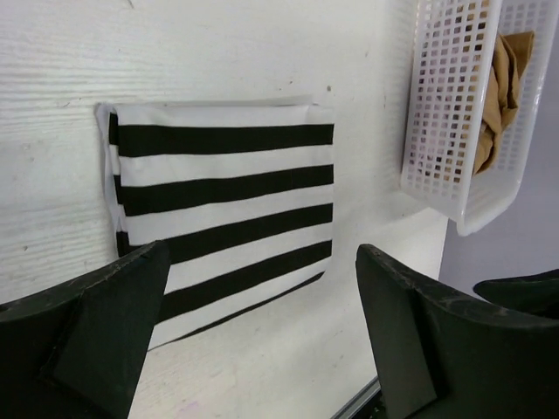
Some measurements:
For the spot at pixel (x=538, y=126) and the spot at pixel (x=369, y=155), whose distance to the camera is larger?
From the camera's viewpoint, the farther of the spot at pixel (x=538, y=126) and the spot at pixel (x=369, y=155) is the spot at pixel (x=538, y=126).
For this image, determine the depth of the spot at pixel (x=230, y=13).
Seen from the camera, the spot at pixel (x=230, y=13) lies at a depth of 25.8 cm.
Is the spot at pixel (x=518, y=206) less than 30 cm from the camera? True or false?
false
